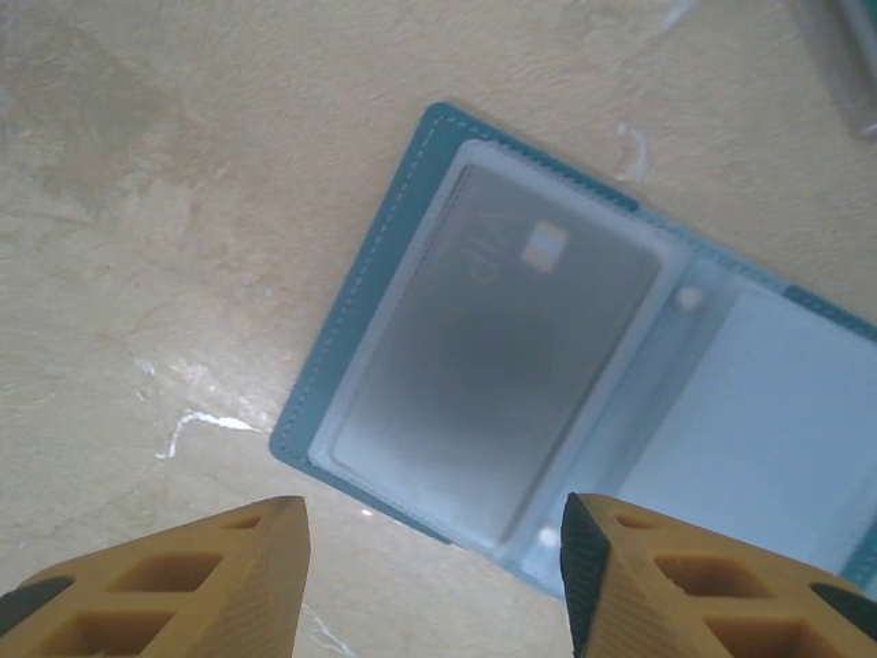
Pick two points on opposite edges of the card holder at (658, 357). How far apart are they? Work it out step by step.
True size ≈ 10.6 cm
Edges: (537, 587), (704, 241)
Apparent size = √((704 - 537)² + (587 - 241)²) = 384 px
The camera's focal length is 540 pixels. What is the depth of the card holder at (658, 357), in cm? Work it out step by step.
Distance = focal length · true size / apparent size = 540 · 10.6 / 384 = 14.9 cm
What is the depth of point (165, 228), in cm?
14.8
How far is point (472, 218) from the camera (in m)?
0.14
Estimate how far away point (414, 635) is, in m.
0.16
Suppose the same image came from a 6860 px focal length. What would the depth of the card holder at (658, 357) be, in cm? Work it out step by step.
Distance = focal length · true size / apparent size = 6860 · 10.6 / 384 = 189.4 cm
